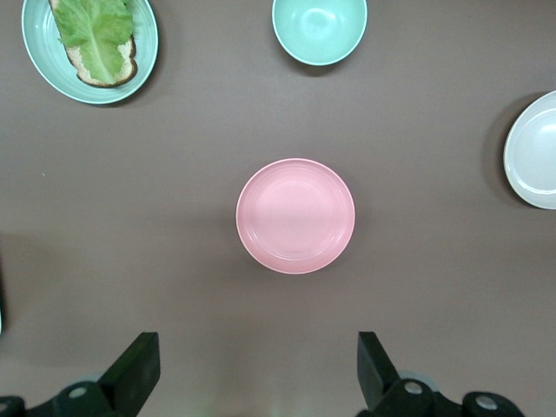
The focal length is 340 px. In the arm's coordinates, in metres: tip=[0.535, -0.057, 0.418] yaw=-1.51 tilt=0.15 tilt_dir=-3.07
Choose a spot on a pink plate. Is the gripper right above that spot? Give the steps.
Pink plate: pixel (295, 216)
Going straight down, the gripper lands at: (274, 192)
Gap right in the picture: about 0.035 m
Gap up in the picture: about -0.043 m
Picture right, in the arm's axes = (cos(yaw), sin(yaw)) = (cos(-1.51), sin(-1.51)) = (0.061, -0.998)
Picture up, in the arm's axes = (-sin(yaw), cos(yaw)) = (0.998, 0.061)
Move = gap right * picture right + gap up * picture up = 0.035 * (0.061, -0.998) + (-0.043) * (0.998, 0.061) = (-0.041, -0.038) m
New position = tip + move = (0.535, -0.057) + (-0.041, -0.038) = (0.494, -0.095) m
Distance to move = sqrt((-0.041)^2 + (-0.038)^2) = 0.056 m
Lined up (within 0.02 m)? 0.056 >= 0.02, so no
